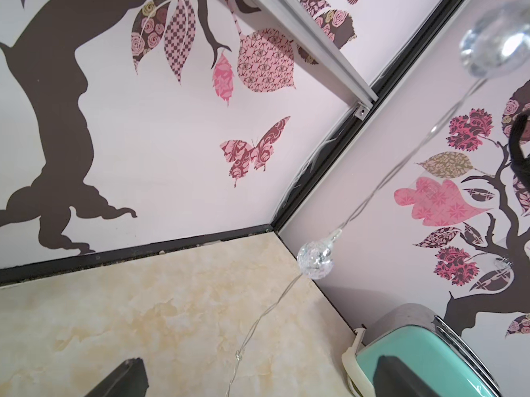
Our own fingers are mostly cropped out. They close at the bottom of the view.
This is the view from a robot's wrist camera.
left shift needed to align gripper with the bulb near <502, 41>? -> no
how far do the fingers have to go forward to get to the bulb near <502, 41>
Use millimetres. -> 83 millimetres
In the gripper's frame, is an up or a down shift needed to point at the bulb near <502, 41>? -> up
